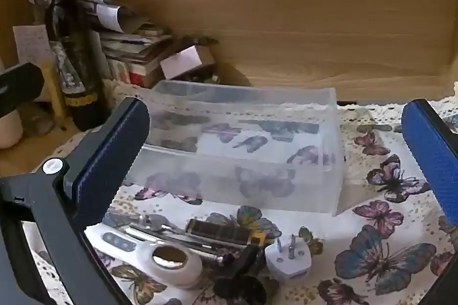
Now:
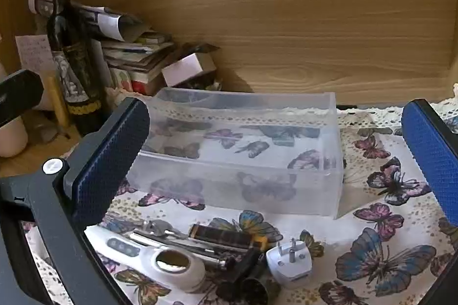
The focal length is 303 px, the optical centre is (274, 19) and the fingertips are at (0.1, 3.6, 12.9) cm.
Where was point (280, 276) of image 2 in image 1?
[279, 273]
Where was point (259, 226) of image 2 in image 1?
[257, 222]
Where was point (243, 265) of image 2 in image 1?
[241, 262]
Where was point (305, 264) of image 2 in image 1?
[304, 261]
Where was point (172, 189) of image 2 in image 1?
[169, 183]
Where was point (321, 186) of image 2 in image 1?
[320, 182]
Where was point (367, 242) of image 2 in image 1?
[366, 240]
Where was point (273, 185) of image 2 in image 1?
[272, 180]
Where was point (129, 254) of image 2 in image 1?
[125, 249]
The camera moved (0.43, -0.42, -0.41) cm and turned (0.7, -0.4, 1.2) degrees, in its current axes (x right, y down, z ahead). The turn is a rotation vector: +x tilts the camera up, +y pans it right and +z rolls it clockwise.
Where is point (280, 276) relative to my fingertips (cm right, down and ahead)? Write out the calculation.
Match in image 1: (279, 273)
Lens distortion: too large to triangulate
Estimated depth ≈ 18.7 cm
Right of the camera ≈ 0.5 cm
Down from the camera ≈ 21.9 cm
Offset = (right, down, depth) − fingertips = (0.5, 21.9, 18.7) − (0.1, 3.6, 12.9) = (0.4, 18.3, 5.8) cm
Is that point where the fingertips would close? no
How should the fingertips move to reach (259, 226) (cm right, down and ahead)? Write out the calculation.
Match in image 1: (257, 222)
Lens distortion: too large to triangulate
Estimated depth ≈ 26.3 cm
Right of the camera ≈ -1.6 cm
Down from the camera ≈ 21.7 cm
Offset = (right, down, depth) − fingertips = (-1.6, 21.7, 26.3) − (0.1, 3.6, 12.9) = (-1.7, 18.1, 13.4) cm
Is that point where the fingertips would close? no
